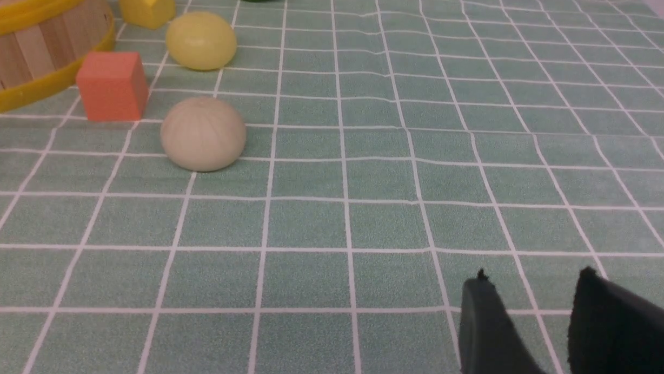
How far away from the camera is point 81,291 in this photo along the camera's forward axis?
248 mm

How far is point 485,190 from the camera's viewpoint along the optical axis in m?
0.32

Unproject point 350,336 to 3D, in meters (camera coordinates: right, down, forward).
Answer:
(0.009, 0.072, 0.234)

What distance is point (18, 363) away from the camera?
0.22m

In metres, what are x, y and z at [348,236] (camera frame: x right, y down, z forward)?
(0.010, 0.028, 0.282)

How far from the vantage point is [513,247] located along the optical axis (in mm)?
281

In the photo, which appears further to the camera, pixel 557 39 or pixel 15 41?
pixel 557 39

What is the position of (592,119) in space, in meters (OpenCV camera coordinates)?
(0.205, -0.053, 0.385)

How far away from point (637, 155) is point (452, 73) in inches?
6.26

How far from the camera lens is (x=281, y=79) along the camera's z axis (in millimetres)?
412

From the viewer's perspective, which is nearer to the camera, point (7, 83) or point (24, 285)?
point (24, 285)

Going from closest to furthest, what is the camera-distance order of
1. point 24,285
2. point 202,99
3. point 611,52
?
point 24,285 < point 202,99 < point 611,52

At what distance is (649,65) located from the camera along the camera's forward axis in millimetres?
460

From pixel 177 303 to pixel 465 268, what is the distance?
153mm

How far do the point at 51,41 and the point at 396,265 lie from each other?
293mm

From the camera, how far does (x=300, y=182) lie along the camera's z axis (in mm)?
317

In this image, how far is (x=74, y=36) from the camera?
376mm

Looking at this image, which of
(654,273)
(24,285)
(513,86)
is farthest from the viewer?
(513,86)

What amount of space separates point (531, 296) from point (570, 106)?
209mm

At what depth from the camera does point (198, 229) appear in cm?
28.3

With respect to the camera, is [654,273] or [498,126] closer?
[654,273]

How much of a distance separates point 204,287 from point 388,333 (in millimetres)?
96

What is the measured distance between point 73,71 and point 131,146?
0.324ft
